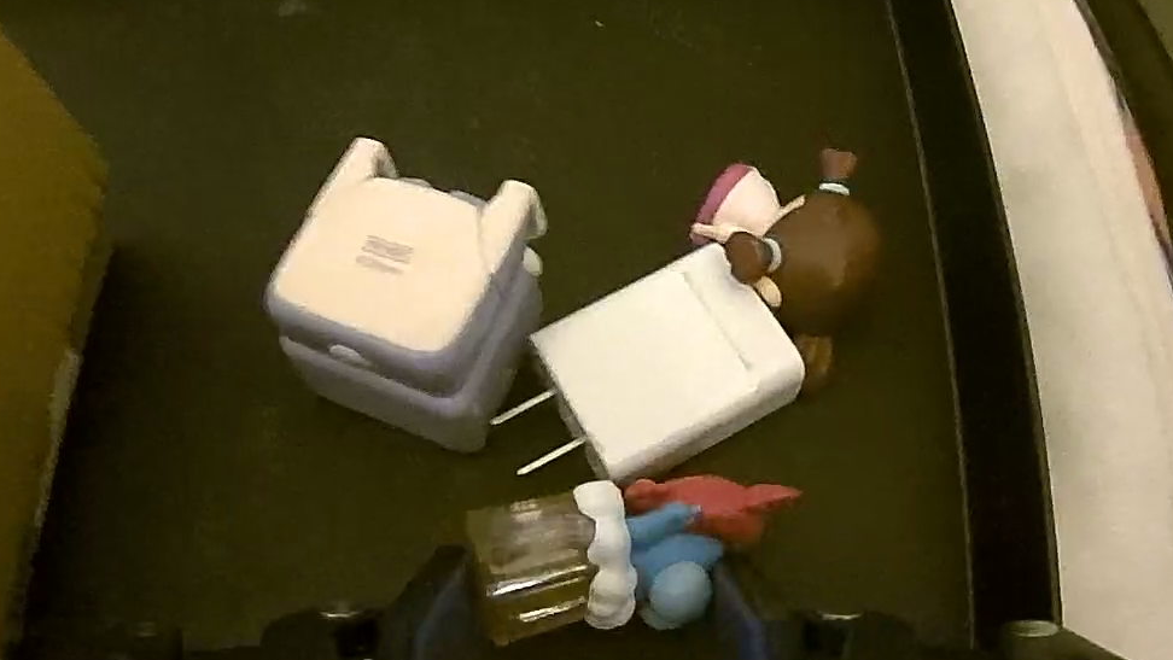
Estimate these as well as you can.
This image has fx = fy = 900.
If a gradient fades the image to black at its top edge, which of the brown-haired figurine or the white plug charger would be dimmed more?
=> The brown-haired figurine.
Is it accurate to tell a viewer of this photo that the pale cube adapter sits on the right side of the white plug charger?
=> No.
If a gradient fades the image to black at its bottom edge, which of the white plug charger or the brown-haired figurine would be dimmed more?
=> The white plug charger.
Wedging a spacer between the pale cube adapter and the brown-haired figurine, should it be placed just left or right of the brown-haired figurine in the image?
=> Left.
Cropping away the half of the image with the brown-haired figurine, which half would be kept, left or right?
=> Left.
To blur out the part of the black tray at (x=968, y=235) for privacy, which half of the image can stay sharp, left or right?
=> Left.
